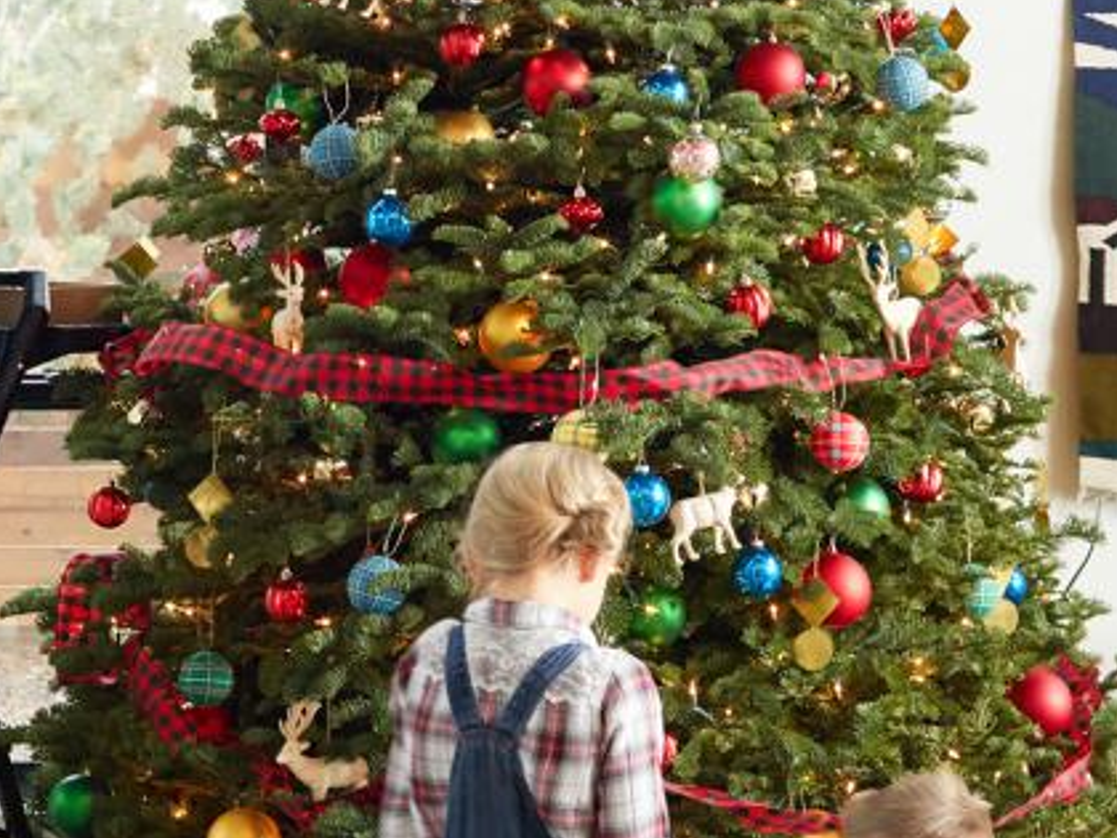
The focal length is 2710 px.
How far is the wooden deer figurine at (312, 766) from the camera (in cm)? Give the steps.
Edge pixels: (290, 706), (361, 792)
Physical span ~ 13.3 cm
Span in the image = sqrt((361 - 290)**2 + (792 - 706)**2) = 112 px
Depth = focal length * physical span / span in the image = 2710 * 13.3 / 112 = 321.8 cm
